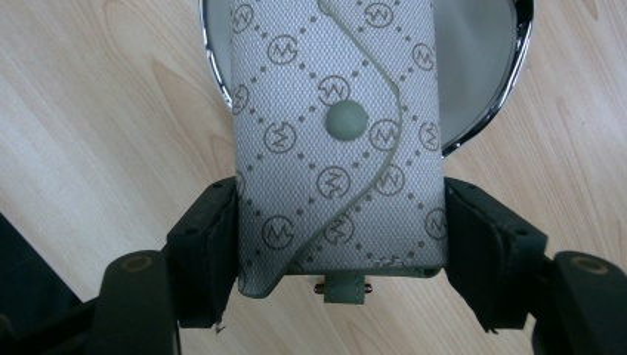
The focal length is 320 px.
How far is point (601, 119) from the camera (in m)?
0.246
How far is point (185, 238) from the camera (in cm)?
6.6
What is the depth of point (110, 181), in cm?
20.2
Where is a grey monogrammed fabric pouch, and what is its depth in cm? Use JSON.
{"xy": [336, 133], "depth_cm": 8.2}
